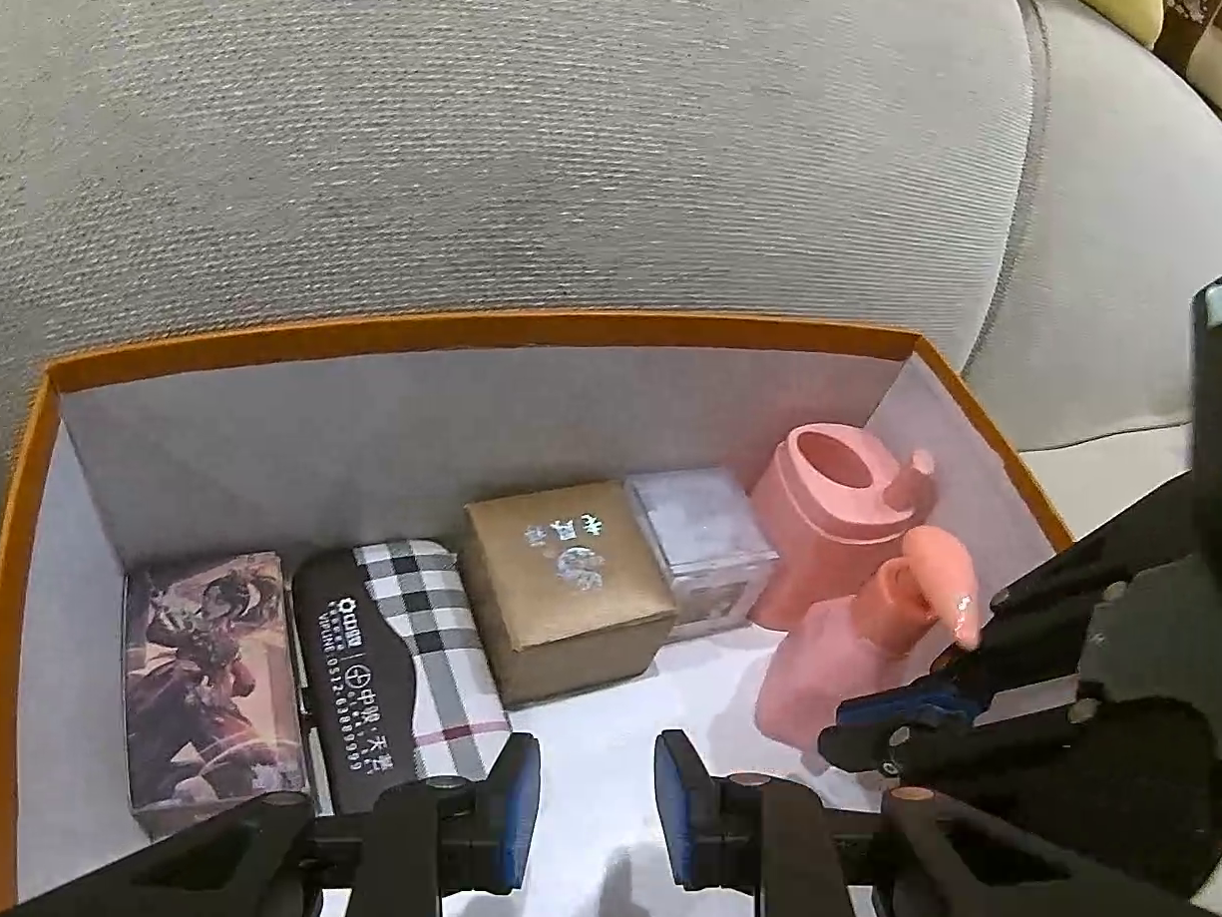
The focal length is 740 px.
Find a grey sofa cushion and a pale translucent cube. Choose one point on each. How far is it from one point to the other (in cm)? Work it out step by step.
Grey sofa cushion: at (453, 126), depth ≈ 18.4 cm
Pale translucent cube: at (701, 545), depth ≈ 24.6 cm
Offset across the image ≈ 14.3 cm
Depth offset = 24.6 - 18.4 = 6.2 cm
Total distance = √(offset across the image² + depth offset²) = √(14.3² + 6.2²) = 15.6 cm
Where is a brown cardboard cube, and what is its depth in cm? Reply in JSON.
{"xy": [566, 591], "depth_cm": 22.4}
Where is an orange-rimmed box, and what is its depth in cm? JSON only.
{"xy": [493, 331], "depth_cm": 18.8}
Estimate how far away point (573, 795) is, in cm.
22.8
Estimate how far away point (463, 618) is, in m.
0.235
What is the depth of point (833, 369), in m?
0.241
